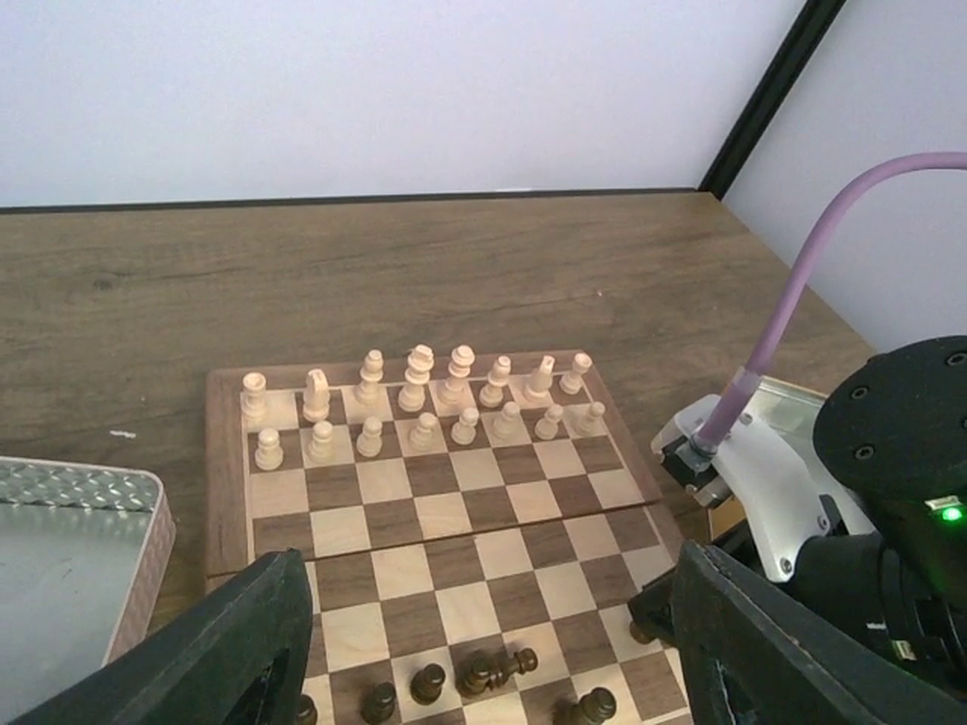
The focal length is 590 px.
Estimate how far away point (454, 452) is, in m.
0.393
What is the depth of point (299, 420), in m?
0.379
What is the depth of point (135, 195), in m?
0.532
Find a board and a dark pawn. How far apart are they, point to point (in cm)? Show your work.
Board: at (444, 552), depth ≈ 34.3 cm
Dark pawn: at (428, 680), depth ≈ 27.2 cm
Offset in the image plane ≈ 3.8 cm
Depth offset = 34.3 − 27.2 = 7.1 cm
Total distance = √(offset in the image plane² + depth offset²) = √(3.8² + 7.1²) = 8.1 cm
